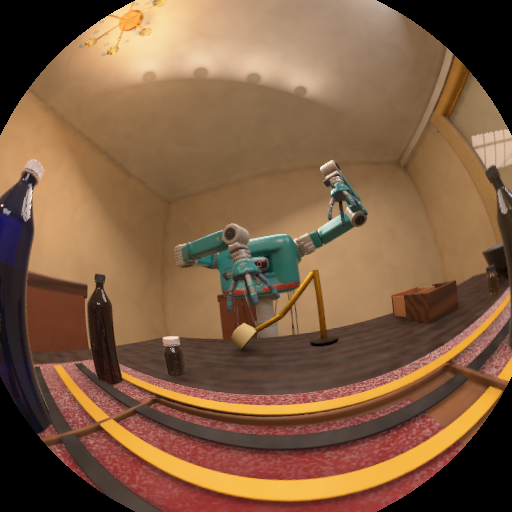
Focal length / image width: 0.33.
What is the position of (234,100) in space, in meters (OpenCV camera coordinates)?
(-0.241, -1.745, 1.338)

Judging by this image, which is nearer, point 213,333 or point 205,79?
point 205,79

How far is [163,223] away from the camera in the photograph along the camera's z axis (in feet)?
9.53

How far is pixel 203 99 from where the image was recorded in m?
1.25

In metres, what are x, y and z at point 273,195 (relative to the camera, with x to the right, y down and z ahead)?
(0.279, -0.963, 2.589)

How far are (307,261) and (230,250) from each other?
1.89 m

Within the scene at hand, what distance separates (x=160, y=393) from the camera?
0.17m

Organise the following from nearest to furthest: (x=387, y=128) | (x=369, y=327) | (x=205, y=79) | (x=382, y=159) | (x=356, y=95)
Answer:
(x=369, y=327) < (x=205, y=79) < (x=356, y=95) < (x=387, y=128) < (x=382, y=159)

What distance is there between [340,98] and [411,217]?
2.14 metres

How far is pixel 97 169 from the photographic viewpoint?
1387mm

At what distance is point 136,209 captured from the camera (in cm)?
221.7

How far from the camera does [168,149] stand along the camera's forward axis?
1845 mm

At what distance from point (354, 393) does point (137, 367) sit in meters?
0.46

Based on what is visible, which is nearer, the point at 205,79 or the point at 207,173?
the point at 205,79

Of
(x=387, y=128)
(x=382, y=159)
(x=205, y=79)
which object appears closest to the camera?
(x=205, y=79)

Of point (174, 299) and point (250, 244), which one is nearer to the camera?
point (250, 244)

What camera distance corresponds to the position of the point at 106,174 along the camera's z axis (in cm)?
156.2

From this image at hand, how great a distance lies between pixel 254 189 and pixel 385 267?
2387 millimetres

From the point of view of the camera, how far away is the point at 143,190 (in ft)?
7.80

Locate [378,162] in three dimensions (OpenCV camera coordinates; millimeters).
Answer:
(2323, -1773, 2298)

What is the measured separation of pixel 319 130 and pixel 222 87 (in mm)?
1403

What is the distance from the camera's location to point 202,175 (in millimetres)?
2535

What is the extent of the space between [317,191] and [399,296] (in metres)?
2.35
